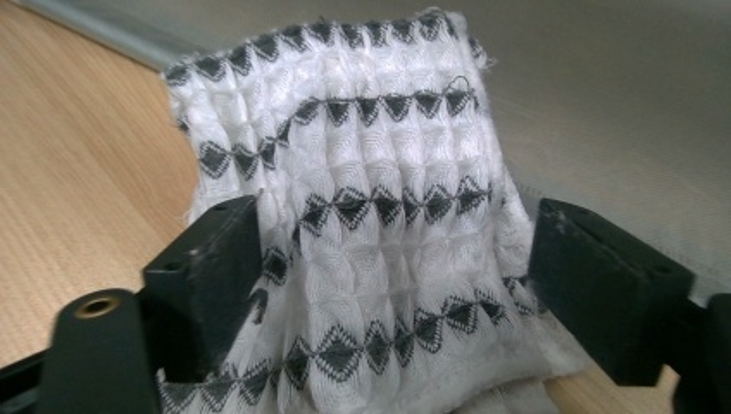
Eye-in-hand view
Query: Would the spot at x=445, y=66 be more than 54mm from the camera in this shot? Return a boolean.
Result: True
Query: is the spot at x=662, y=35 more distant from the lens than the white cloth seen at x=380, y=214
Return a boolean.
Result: True
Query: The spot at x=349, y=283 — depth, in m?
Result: 0.086
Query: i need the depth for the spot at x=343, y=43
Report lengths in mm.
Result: 107
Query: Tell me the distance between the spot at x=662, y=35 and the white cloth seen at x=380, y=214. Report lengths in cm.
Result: 21.8
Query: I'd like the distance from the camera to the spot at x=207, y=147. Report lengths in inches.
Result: 3.9
